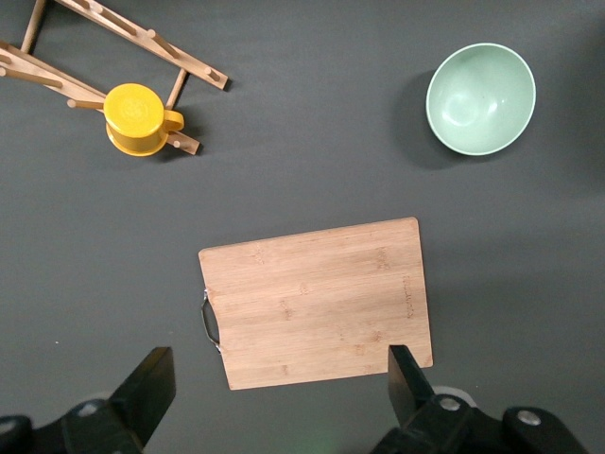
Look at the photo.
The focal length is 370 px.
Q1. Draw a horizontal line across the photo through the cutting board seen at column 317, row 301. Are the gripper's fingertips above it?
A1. no

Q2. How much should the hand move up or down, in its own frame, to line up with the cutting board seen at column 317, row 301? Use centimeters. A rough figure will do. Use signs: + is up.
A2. -8

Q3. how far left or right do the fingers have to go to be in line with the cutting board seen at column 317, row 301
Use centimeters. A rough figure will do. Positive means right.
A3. +3

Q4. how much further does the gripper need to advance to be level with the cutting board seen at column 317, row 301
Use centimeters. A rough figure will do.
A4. 39

